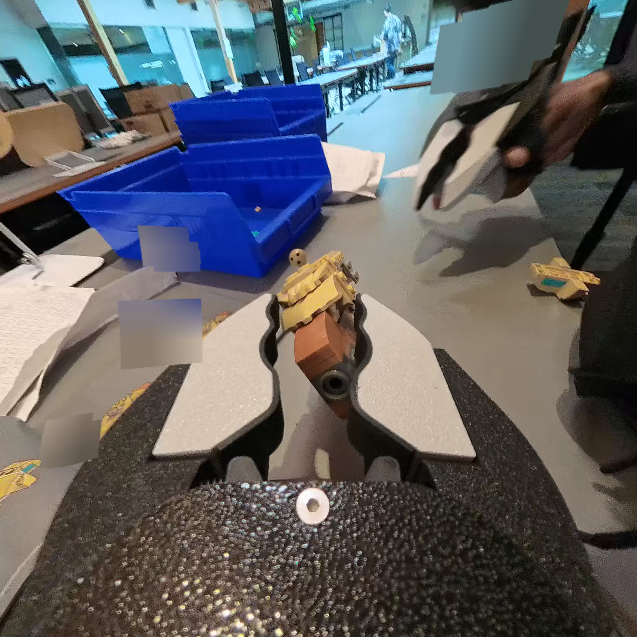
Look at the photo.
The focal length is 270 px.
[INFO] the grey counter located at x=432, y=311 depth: 0.247 metres
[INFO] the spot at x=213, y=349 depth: 0.091 metres
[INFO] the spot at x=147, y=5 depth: 4.982 metres
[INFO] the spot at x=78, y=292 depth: 0.321 metres
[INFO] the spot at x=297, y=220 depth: 0.341 metres
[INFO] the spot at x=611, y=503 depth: 0.135 metres
